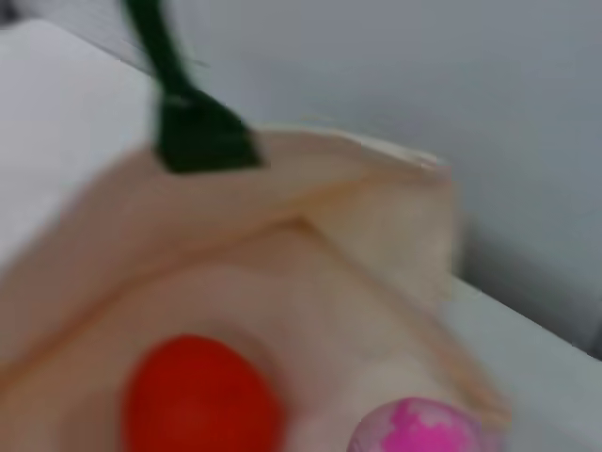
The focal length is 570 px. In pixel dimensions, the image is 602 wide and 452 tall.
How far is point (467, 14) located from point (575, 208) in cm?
12.8

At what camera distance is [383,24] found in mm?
354

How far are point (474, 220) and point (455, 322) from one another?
0.07 meters

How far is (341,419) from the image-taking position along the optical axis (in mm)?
317

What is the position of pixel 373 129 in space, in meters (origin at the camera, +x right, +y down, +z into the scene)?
(0.049, -0.072, 0.417)

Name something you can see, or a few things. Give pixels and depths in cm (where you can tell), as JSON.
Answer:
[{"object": "orange", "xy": [199, 396], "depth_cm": 31.5}, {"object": "peach", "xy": [419, 428]}]

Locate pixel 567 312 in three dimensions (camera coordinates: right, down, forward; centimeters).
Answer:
(17.4, 5.7, 38.5)

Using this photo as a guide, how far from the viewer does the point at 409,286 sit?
378 mm

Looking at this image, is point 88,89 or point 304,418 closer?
point 304,418

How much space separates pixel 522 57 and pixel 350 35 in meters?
0.12

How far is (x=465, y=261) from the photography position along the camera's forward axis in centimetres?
43.1

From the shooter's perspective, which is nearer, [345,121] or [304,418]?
[304,418]

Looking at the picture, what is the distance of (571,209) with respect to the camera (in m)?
0.34

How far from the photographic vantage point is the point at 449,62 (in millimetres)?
338

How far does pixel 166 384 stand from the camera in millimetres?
322

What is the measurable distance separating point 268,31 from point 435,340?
0.26 meters

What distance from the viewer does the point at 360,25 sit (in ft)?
1.21

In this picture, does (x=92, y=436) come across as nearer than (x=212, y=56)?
Yes
